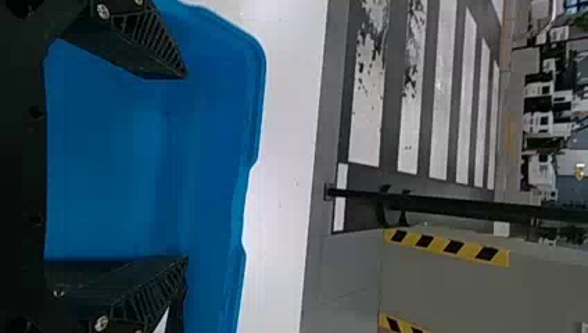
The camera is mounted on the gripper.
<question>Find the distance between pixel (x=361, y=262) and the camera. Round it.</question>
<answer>204 centimetres.</answer>
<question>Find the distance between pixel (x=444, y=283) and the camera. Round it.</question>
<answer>197 centimetres.</answer>
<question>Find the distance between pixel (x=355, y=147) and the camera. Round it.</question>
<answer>196 centimetres.</answer>
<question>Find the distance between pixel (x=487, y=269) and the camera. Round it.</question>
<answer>182 centimetres.</answer>
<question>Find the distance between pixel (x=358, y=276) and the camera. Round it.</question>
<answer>202 centimetres.</answer>
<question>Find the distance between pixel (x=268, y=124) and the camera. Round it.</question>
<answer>40 centimetres.</answer>
